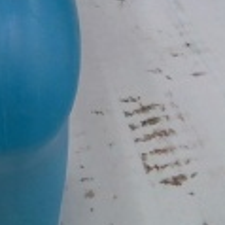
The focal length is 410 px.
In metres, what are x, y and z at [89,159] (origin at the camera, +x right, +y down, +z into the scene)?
(-0.016, 0.031, 0.282)

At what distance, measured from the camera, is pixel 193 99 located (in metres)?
0.324

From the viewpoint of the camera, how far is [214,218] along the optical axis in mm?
271

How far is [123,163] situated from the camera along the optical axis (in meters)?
0.283

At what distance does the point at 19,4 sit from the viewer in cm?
11.0

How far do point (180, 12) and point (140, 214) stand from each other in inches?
7.60

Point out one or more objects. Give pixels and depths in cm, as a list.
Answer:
- bottle (0, 89): 10.9 cm

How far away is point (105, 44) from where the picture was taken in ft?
1.138

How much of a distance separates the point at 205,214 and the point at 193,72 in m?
0.113

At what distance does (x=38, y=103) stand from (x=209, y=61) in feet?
0.836

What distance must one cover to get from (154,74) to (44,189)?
19.4cm

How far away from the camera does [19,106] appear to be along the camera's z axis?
11.1cm

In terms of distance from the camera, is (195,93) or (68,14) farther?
(195,93)

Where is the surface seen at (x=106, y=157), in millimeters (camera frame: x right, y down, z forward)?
(-5, 30, 284)

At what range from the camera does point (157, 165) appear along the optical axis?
0.941 feet

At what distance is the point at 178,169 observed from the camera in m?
0.287

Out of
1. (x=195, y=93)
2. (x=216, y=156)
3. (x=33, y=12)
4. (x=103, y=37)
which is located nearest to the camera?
(x=33, y=12)
